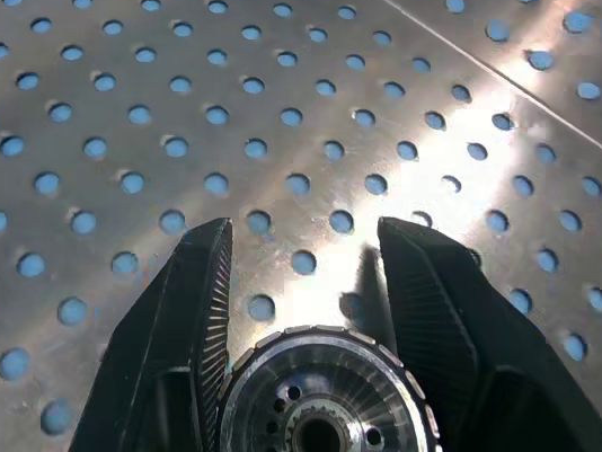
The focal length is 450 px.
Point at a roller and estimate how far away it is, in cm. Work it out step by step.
Position in the image: (324, 395)
Opposite edges: (227, 388), (419, 388)
Size in the image = 419 - 227 = 192 px
Actual size ≈ 3.2 cm
Distance = focal length × actual size / size in the image = 450 × 3.2 / 192 = 7.5 cm
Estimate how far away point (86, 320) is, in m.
0.104
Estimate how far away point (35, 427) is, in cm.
9.3
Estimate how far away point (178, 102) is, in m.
0.133
